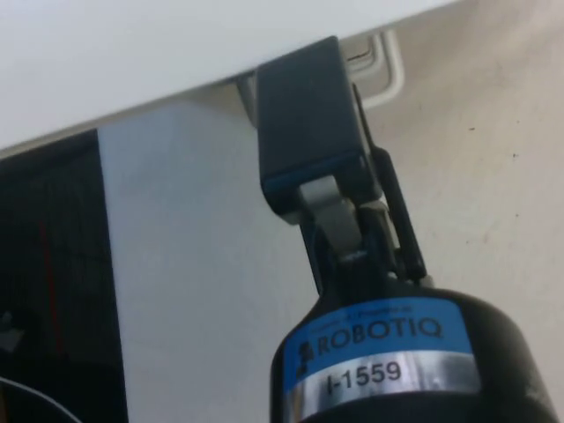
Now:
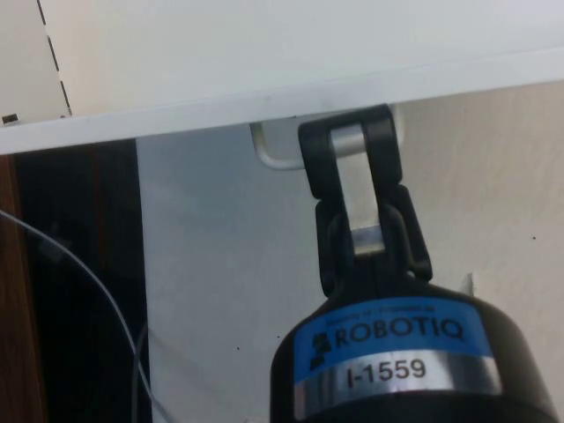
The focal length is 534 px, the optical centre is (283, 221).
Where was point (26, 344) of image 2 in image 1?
out of view
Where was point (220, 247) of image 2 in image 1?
[203, 397]
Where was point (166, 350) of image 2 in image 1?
out of view
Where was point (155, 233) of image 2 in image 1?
[138, 388]
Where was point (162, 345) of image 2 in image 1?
out of view
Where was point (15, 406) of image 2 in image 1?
out of view
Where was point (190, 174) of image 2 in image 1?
[172, 335]
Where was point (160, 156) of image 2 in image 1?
[142, 320]
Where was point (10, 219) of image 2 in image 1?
out of view
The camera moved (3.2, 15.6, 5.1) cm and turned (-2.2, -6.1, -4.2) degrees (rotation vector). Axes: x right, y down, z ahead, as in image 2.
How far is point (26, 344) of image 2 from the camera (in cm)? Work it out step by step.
Same point in image 1: out of view, so can't triangulate
Depth ≈ 81.0 cm
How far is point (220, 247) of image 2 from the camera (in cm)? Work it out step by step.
Same point in image 1: (203, 397)
Lens distortion: small
Without the rotation = (203, 397) rotated by (2.2, 6.1, 4.2) degrees = (249, 369)
Shift in y = 369 − 247 = 122 px
Pixels from centre = 369 − 221 = 148 px
Depth = (focal length × move down − pixels from centre × move ahead) / shift = (534 × 15.6 − 148 × 5.1) / 122 = (8330.4 − 754.8) / 122 = 7575.6 / 122 = 62.1 cm
